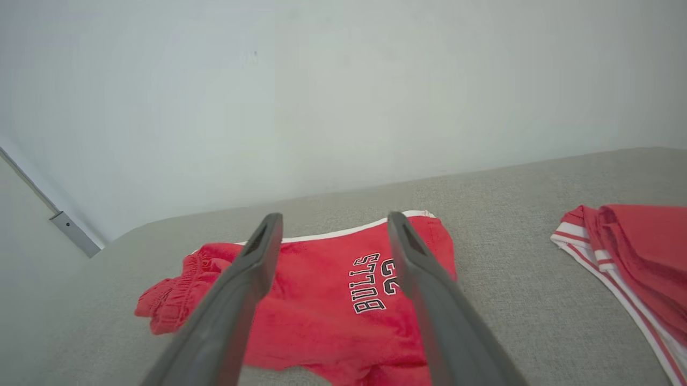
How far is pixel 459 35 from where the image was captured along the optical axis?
0.41 meters

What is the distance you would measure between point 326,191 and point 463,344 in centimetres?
56.3

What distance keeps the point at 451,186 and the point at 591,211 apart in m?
0.16

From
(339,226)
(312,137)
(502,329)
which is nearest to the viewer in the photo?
(502,329)

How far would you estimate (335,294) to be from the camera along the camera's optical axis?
23.5 centimetres

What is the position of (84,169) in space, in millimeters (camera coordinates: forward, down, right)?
(738, -63, -750)

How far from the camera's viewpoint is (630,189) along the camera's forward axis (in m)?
0.27

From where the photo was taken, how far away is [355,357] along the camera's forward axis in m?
0.17

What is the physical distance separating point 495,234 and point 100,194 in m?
1.04

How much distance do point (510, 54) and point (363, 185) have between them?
0.35 meters

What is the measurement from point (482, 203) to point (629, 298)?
0.502 feet

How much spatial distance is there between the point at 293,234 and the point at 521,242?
256 millimetres

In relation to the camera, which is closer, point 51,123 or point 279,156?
point 279,156

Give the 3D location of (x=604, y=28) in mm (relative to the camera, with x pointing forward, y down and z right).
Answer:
(365, -241, 388)

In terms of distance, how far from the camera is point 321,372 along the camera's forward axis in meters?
0.19

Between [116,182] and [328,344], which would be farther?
[116,182]

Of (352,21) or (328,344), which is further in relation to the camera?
(352,21)

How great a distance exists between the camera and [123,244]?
501 millimetres

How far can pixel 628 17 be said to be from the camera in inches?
13.82

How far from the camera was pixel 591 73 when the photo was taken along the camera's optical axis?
39.8 centimetres

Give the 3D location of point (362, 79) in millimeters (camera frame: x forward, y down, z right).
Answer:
(471, -201, 35)

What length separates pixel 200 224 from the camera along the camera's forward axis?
0.47m

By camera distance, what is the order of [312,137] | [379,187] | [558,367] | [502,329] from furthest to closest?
[312,137] > [379,187] > [502,329] > [558,367]
